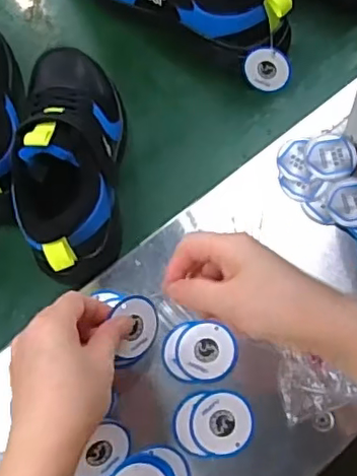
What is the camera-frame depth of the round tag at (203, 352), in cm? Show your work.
Edges: (176, 352), (238, 352)
True size parallel to the image plane ≈ 5.1 cm
Apparent size = 238 − 176 = 62 px
Focal length ≈ 600 px
Distance = focal length × true size ÷ apparent size = 600 × 5.1 ÷ 62 = 49.4 cm
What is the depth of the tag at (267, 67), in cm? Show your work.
Edges: (243, 70), (291, 70)
True size parallel to the image plane ≈ 5.0 cm
Apparent size = 291 − 243 = 48 px
Distance = focal length × true size ÷ apparent size = 600 × 5.0 ÷ 48 = 62.5 cm
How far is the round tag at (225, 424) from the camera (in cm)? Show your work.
Edges: (221, 391), (221, 458)
True size parallel to the image plane ≈ 5.2 cm
Apparent size = 458 − 391 = 67 px
Distance = focal length × true size ÷ apparent size = 600 × 5.2 ÷ 67 = 46.6 cm
